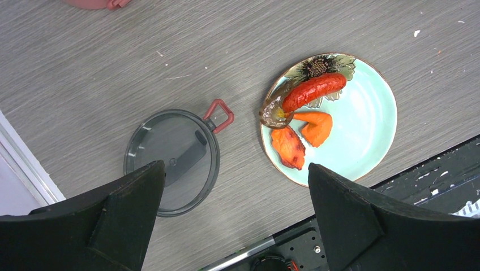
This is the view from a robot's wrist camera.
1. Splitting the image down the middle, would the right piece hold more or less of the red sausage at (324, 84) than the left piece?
More.
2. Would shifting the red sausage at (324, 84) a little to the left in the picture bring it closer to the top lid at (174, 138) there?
Yes.
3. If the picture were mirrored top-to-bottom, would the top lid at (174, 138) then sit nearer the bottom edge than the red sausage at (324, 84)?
No.
